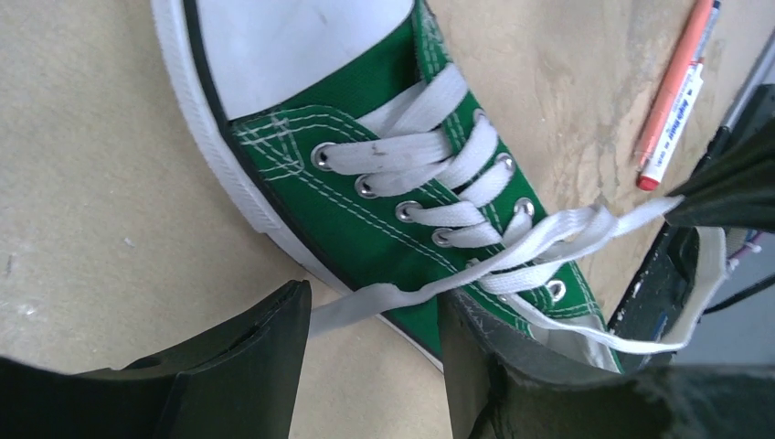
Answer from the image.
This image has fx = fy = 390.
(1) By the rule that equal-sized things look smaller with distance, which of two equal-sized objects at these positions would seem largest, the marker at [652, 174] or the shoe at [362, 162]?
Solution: The shoe.
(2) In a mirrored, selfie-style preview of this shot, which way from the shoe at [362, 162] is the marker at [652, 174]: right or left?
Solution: Left.
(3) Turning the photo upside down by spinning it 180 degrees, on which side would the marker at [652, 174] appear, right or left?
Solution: Left.
